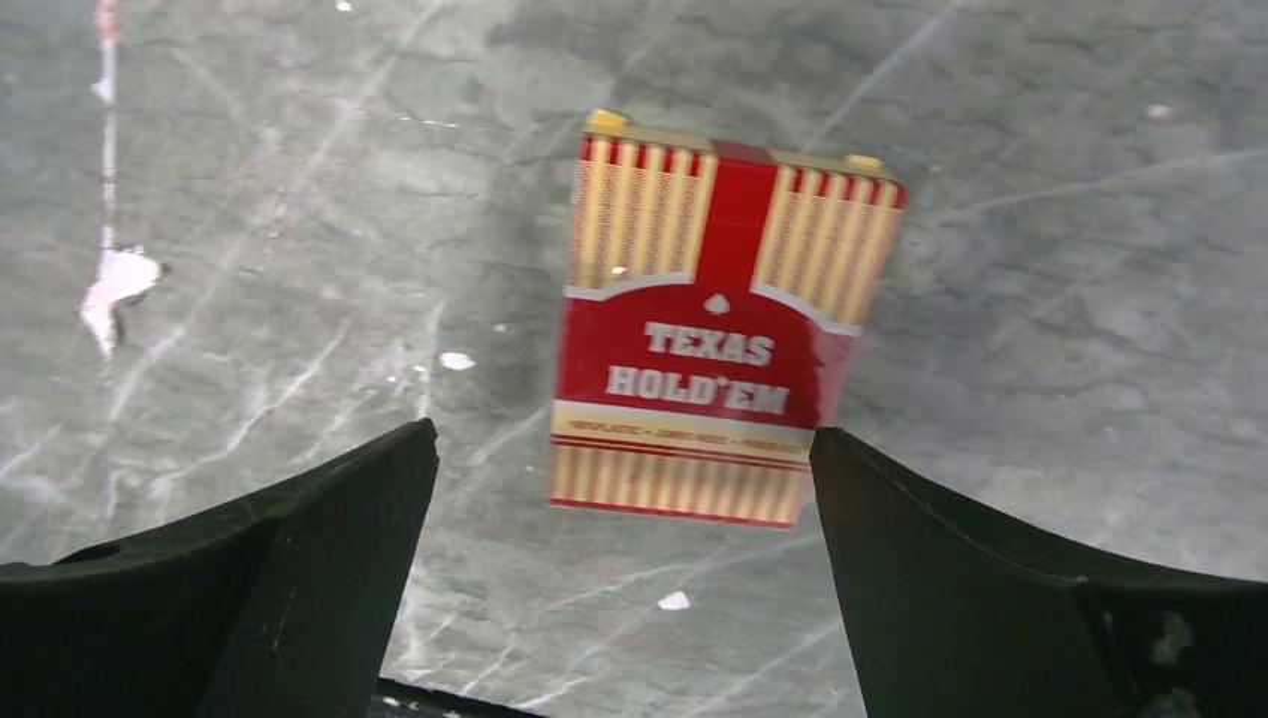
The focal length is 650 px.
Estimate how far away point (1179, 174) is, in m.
0.15
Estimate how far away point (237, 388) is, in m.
0.17
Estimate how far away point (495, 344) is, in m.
0.17
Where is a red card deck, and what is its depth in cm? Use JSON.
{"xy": [733, 235], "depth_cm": 13.1}
